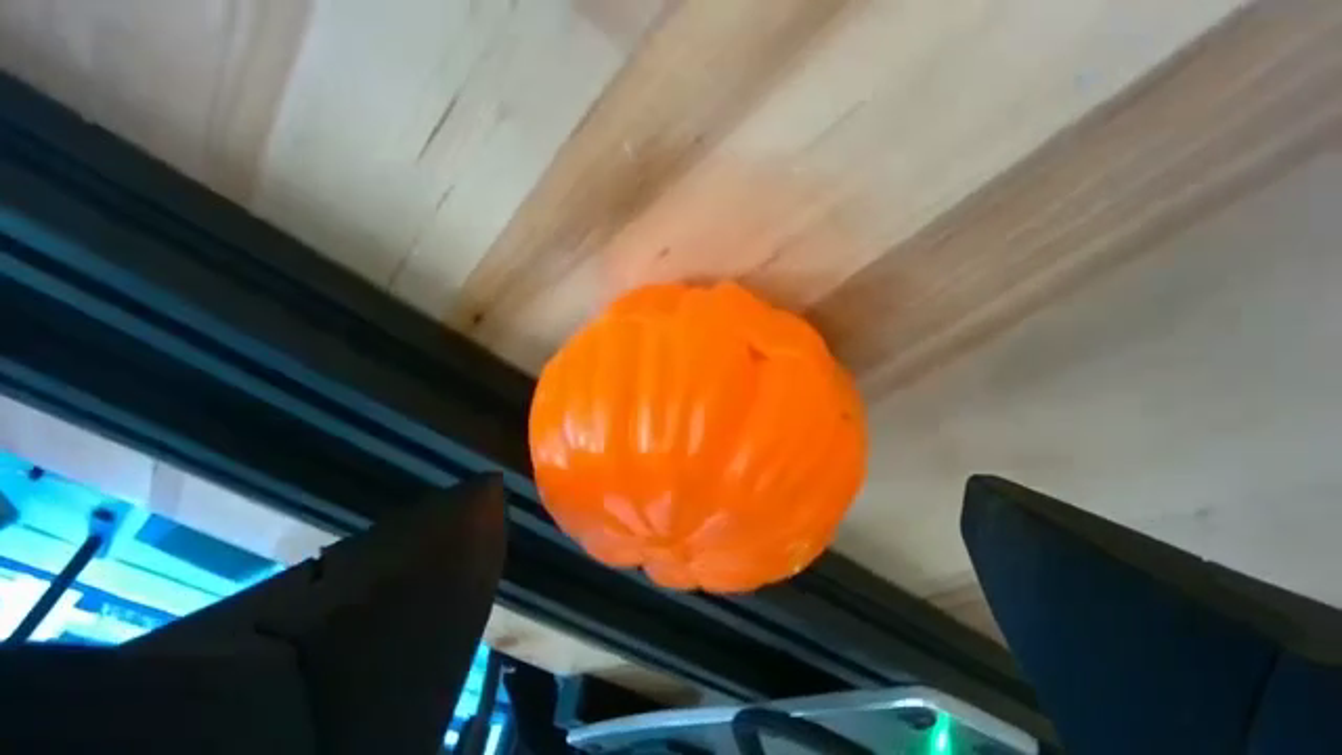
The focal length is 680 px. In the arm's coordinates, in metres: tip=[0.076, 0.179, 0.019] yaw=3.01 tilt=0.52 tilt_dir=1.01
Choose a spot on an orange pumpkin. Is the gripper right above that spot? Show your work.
Orange pumpkin: at (701, 437)
Going straight down, the gripper lands at: (739, 503)
Error right in the picture ≈ -0.006 m
Error up in the picture ≈ 0.023 m
Picture right, in the arm's axes = (cos(yaw), sin(yaw)) = (cos(3.01), sin(3.01)) = (-0.991, 0.131)
Picture up, in the arm's axes = (-sin(yaw), cos(yaw)) = (-0.131, -0.991)
Move = error right * picture right + error up * picture up = -0.006 * (-0.991, 0.131) + 0.023 * (-0.131, -0.991) = (0.003, -0.024) m
New position = tip + move = (0.076, 0.179) + (0.003, -0.024) = (0.079, 0.155) m
Distance to move = sqrt(0.003^2 + (-0.024)^2) = 0.024 m
Lined up (within 0.02 m)? 0.024 >= 0.02, so no
